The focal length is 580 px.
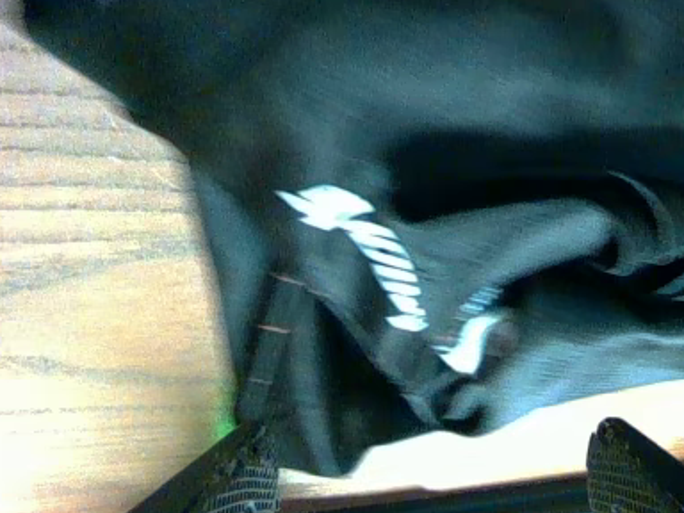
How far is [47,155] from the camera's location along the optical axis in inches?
4.81

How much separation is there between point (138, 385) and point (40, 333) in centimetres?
3.6

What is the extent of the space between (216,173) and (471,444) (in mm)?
188

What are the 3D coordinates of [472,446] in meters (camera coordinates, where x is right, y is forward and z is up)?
(0.059, 0.257, -0.086)

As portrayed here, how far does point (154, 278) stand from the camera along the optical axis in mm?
153

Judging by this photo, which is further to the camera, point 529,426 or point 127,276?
point 529,426

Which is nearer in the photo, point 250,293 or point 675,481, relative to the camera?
point 675,481

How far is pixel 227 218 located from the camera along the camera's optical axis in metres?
0.13

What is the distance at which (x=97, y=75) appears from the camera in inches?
4.23

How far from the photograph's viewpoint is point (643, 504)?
6.6cm

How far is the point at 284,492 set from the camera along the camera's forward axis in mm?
276

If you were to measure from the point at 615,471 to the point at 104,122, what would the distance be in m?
0.11

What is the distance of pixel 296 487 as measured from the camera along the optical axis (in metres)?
0.27

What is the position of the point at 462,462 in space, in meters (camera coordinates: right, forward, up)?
(0.057, 0.271, -0.098)

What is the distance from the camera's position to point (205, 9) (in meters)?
0.10

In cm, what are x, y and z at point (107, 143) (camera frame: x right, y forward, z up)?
(-4.5, 12.0, 2.2)

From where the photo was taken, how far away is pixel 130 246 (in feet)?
0.47

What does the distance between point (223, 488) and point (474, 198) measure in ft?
0.24

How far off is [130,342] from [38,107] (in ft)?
0.26

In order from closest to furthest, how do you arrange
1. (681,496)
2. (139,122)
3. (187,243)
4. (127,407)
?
(681,496) < (139,122) < (187,243) < (127,407)

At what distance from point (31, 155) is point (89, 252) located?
0.03 m

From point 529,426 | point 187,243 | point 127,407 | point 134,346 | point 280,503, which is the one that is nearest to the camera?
point 187,243

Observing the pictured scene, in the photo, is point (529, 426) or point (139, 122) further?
point (529, 426)
